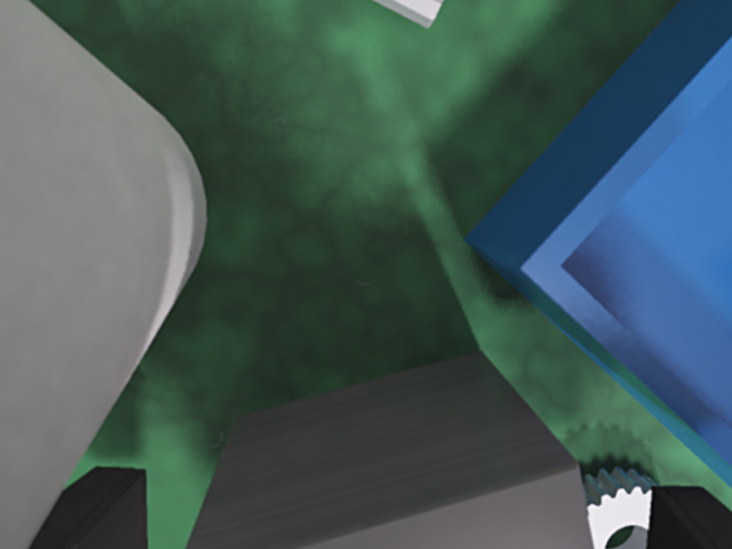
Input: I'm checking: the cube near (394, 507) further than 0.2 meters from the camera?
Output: no
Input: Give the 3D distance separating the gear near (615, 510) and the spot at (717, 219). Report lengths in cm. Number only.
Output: 6.9
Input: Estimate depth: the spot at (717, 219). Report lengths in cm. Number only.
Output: 13.3
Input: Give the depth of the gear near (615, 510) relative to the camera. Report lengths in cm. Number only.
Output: 13.5
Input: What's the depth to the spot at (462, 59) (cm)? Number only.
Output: 12.7
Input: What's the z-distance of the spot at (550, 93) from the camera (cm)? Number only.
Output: 12.9
